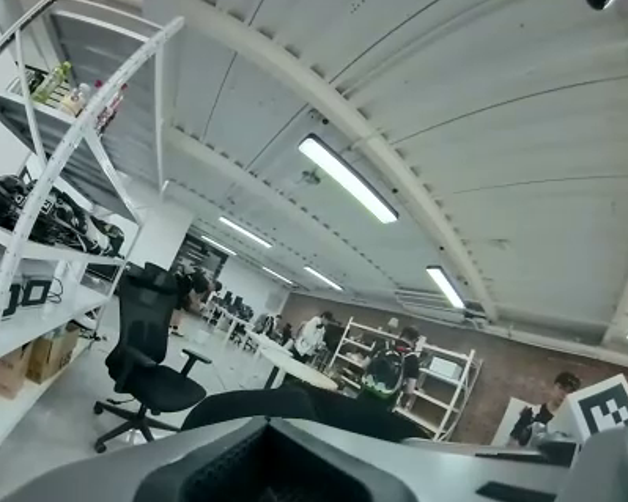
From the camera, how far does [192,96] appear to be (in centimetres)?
226.3

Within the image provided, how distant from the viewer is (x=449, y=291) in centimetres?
322.5

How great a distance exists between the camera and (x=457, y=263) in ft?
9.59

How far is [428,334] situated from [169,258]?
573.9cm

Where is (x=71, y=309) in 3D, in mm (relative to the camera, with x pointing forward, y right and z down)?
(1020, -1546, 301)

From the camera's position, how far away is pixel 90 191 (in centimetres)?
124.8

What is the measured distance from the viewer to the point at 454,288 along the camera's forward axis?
3104 mm

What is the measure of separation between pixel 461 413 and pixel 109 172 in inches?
202.29

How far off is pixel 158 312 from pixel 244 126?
2.19 metres

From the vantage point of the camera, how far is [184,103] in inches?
93.14

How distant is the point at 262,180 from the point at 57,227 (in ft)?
9.92

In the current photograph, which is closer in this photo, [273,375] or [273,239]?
[273,375]

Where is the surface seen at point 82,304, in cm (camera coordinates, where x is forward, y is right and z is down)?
(121.8, -168.5, 31.7)

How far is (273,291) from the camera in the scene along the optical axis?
5.94m

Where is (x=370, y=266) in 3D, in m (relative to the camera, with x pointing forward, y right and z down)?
(4.619, 1.084, 0.282)

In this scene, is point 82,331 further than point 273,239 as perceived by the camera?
No

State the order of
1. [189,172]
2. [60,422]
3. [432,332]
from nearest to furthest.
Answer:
[60,422] < [189,172] < [432,332]

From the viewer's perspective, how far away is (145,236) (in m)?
4.37

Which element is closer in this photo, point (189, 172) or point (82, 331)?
point (82, 331)

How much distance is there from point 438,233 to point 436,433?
306.7cm

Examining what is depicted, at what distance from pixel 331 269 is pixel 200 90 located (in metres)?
4.26

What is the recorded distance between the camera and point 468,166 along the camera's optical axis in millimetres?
1945

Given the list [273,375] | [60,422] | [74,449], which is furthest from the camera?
[273,375]
